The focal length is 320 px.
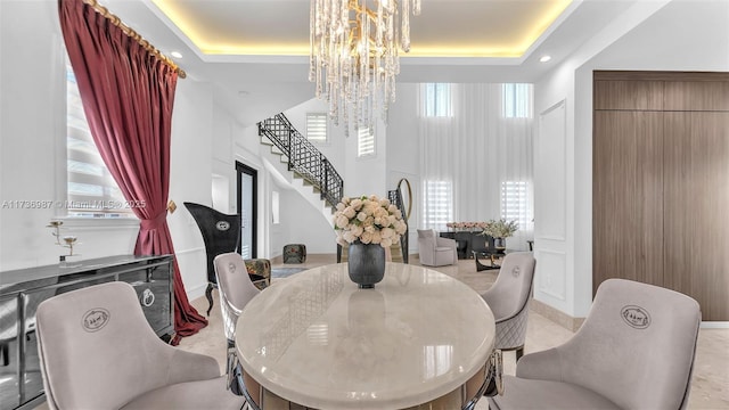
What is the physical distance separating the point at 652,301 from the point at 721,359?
94.9 inches

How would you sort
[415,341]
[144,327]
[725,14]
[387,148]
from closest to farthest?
1. [415,341]
2. [144,327]
3. [725,14]
4. [387,148]

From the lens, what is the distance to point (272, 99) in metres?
4.84

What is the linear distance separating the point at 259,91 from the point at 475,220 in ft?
21.9

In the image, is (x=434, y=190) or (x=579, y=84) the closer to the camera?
(x=579, y=84)

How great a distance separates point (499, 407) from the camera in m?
1.14

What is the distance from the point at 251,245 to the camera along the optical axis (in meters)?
6.91

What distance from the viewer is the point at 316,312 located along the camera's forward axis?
1189mm

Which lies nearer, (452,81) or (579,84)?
(579,84)

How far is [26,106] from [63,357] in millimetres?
1887

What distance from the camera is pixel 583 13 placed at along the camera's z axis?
256 centimetres

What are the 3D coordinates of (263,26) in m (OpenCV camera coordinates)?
(-0.96, -1.70, 3.09)

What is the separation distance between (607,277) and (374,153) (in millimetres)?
6069

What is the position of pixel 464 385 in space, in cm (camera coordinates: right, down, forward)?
(24, 43, 77)

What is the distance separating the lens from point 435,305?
4.19 ft

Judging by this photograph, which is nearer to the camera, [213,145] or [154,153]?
[154,153]

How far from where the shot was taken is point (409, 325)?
1052mm

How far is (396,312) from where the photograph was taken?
1.19 metres

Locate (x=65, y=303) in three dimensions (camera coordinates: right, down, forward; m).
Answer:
(-0.95, 0.31, 1.03)

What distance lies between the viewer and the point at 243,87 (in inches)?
167

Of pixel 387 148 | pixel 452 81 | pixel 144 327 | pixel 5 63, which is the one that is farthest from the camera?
pixel 387 148

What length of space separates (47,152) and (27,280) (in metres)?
1.02

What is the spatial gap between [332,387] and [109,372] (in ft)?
3.02
